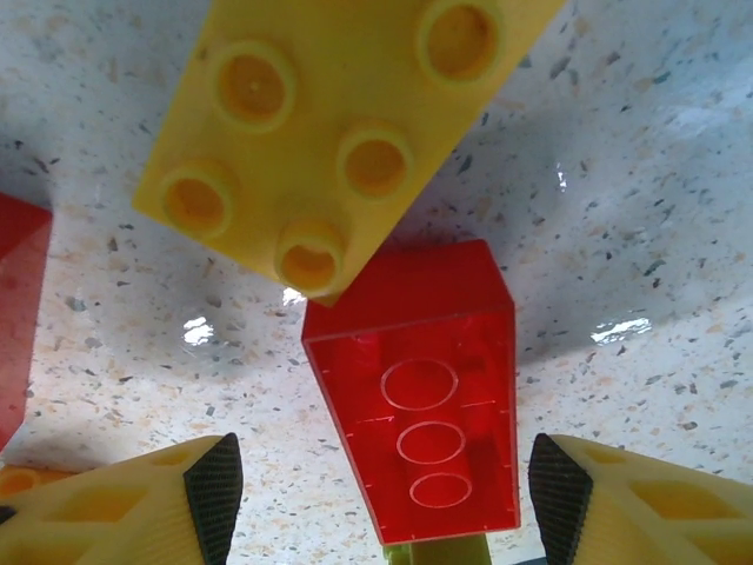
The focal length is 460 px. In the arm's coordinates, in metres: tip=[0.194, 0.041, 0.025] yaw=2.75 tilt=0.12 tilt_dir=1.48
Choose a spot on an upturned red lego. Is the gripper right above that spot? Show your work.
Upturned red lego: at (418, 387)
Where the gripper would land: (385, 458)
Error right in the image ≈ 0.006 m
Error up in the image ≈ 0.022 m
Image right, in the arm's axes = (cos(yaw), sin(yaw)) = (cos(2.75), sin(2.75)) = (-0.924, 0.382)
Image up, in the arm's axes = (-sin(yaw), cos(yaw)) = (-0.382, -0.924)
Move = error right × image right + error up × image up = 0.006 × (-0.924, 0.382) + 0.022 × (-0.382, -0.924) = (-0.014, -0.018) m
New position = tip + move = (0.194, 0.041) + (-0.014, -0.018) = (0.180, 0.023) m
Distance to move = √((-0.014)² + (-0.018)²) = 0.023 m
Lined up (within 0.02 m)? 0.023 ≥ 0.02, so no
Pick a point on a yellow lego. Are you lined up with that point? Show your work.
Yellow lego: at (341, 119)
Where the gripper would land: (385, 458)
Error right in the image ≈ -0.005 m
Error up in the image ≈ 0.066 m
Image right, in the arm's axes = (cos(yaw), sin(yaw)) = (cos(2.75), sin(2.75)) = (-0.924, 0.382)
Image up, in the arm's axes = (-sin(yaw), cos(yaw)) = (-0.382, -0.924)
Move = error right × image right + error up × image up = -0.005 × (-0.924, 0.382) + 0.066 × (-0.382, -0.924) = (-0.021, -0.063) m
New position = tip + move = (0.194, 0.041) + (-0.021, -0.063) = (0.173, -0.022) m
Distance to move = √((-0.021)² + (-0.063)²) = 0.066 m
Lined up (within 0.02 m)? 0.066 ≥ 0.02, so no
